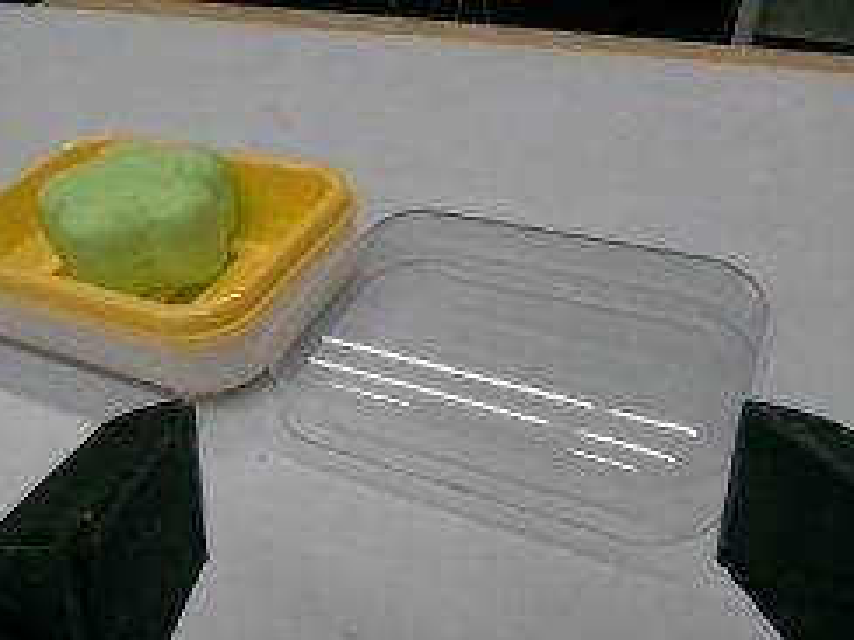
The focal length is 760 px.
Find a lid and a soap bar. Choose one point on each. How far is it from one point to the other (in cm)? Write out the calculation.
Lid: pixel (519, 365), depth: about 23.3 cm
Soap bar: pixel (138, 208), depth: about 23.7 cm
Offset across the image: about 12.8 cm
Depth offset = 23.7 - 23.3 = 0.4 cm
Straight-line distance = sqrt(offset across the image^2 + depth offset^2) = sqrt(12.8^2 + 0.4^2) = 12.8 cm
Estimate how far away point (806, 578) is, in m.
0.08
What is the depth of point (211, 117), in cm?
38.4
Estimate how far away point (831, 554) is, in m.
0.08
